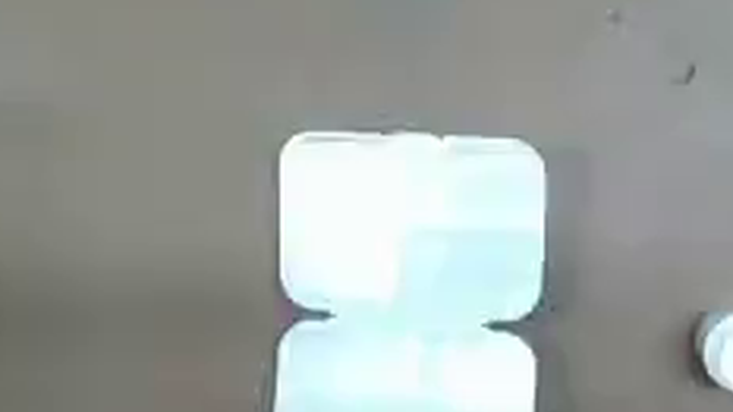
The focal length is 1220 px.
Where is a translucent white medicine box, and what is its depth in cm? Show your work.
Position in the image: (410, 234)
Edge pixels: (288, 331), (517, 338)
Size in the image = sqrt((517 - 288)^2 + (338 - 331)^2) = 229 px
Actual size: about 9.7 cm
Depth = focal length * actual size / size in the image = 1220 * 9.7 / 229 = 51.7 cm
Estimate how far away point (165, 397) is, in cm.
54.3
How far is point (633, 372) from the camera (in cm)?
52.2
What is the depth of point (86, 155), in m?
0.53
